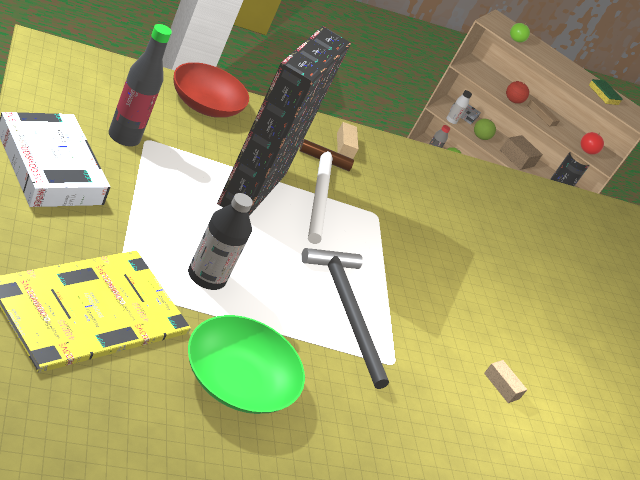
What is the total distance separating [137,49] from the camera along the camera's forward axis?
3660 mm

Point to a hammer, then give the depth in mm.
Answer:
(350, 305), 1645 mm

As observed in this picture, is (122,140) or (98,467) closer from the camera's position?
(98,467)

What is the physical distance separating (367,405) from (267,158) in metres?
0.447

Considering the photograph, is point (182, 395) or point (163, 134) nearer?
point (182, 395)

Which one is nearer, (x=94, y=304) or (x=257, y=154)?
(x=94, y=304)

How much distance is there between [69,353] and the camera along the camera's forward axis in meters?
1.340

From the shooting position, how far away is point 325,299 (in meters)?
1.666

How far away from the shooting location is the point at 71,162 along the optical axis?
5.232 feet

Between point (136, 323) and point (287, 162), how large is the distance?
512 millimetres

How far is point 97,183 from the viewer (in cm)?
158.3

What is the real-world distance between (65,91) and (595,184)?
7.149 ft

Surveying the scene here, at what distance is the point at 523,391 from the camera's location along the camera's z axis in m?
1.661

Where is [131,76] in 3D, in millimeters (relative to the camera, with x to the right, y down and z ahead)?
(-323, -281, 1678)

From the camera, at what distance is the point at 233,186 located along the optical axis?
5.596 feet

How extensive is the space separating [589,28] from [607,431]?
3909mm

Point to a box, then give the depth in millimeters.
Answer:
(285,117), 1603 millimeters

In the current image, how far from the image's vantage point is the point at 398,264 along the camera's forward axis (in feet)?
6.003

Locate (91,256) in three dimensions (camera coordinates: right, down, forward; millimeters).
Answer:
(-354, 26, 1514)
